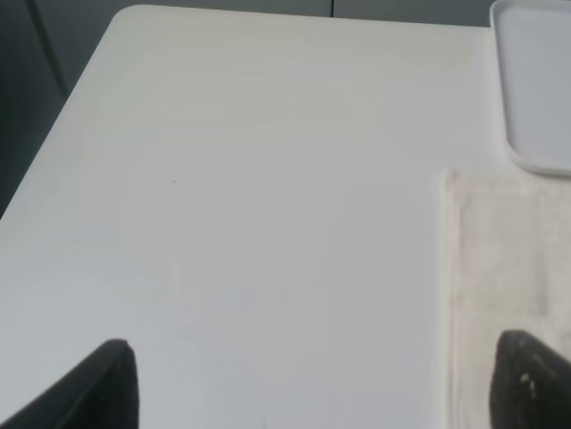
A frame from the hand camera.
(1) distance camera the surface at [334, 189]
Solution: Approximately 48.6 centimetres.
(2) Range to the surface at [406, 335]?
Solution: It's 40.2 centimetres away.
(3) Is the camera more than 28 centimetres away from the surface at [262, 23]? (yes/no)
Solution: yes
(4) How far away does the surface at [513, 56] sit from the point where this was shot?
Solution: Approximately 60.9 centimetres.
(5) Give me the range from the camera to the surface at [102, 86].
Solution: Approximately 56.5 centimetres.
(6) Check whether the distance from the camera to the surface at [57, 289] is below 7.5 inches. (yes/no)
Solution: no
